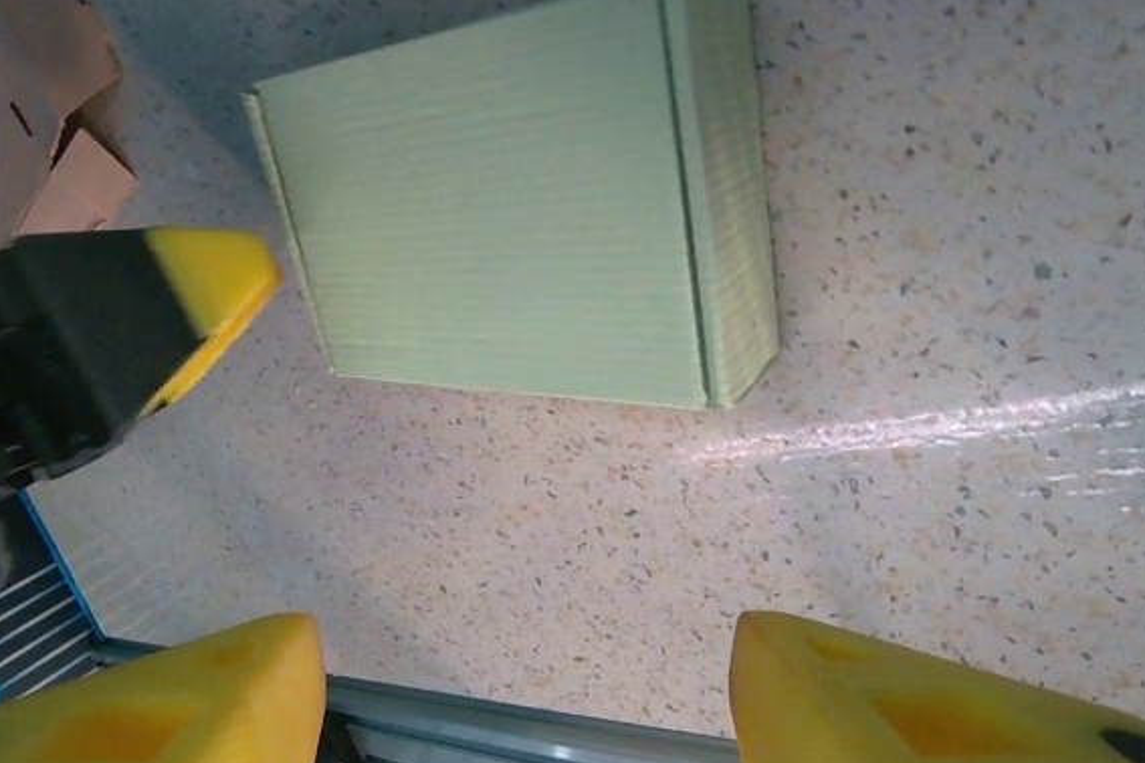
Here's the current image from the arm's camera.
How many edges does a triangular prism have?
A triangular prism has nine edges.
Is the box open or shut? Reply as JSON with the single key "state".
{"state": "shut"}
Can you estimate how wide the box at x=511, y=200 actually is?
Approximately 98 mm.
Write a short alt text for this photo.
A pale green cardboard box lies on a speckled surface, with yellow-tipped gripper parts around the edges of the view.
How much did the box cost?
The photo doesn't show what the box cost, so I can't tell.
